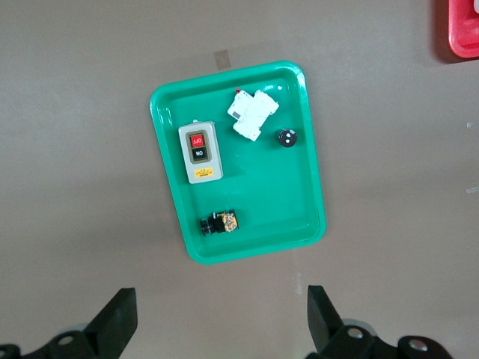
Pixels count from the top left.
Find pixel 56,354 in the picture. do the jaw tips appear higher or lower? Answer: Higher.
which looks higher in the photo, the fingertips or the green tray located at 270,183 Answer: The green tray located at 270,183.
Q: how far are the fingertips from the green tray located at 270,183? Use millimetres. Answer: 391 mm.
